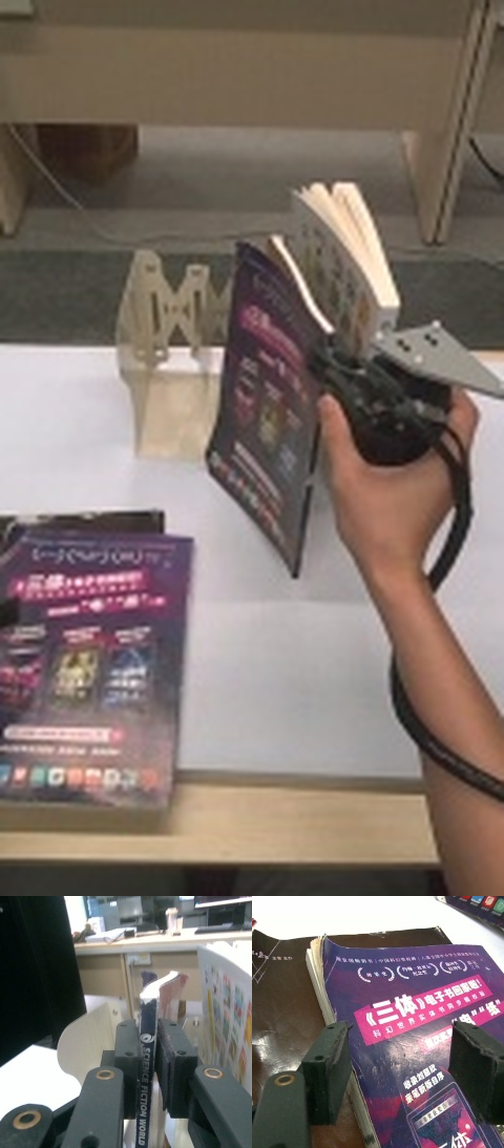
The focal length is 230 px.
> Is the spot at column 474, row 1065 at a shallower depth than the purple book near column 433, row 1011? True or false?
True
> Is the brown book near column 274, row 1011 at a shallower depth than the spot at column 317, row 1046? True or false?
False
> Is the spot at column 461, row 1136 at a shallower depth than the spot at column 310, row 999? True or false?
True
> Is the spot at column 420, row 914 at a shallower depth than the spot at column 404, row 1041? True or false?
False
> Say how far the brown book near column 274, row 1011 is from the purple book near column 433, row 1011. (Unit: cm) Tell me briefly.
Roughly 10.9cm in a straight line.
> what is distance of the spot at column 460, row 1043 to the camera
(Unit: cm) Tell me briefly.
About 8.9cm.
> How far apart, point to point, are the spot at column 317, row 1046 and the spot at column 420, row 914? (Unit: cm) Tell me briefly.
23.9cm
